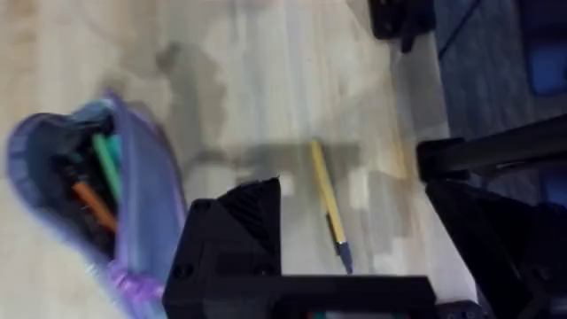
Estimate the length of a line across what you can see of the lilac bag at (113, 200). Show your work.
True size ≈ 12.5 cm
Edge pixels: (69, 243), (167, 149)
Size in pixels = sqrt((167 - 69)^2 + (243 - 149)^2) = 136 px
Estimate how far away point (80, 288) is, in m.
0.336
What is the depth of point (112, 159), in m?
0.318
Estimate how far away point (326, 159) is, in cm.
35.3
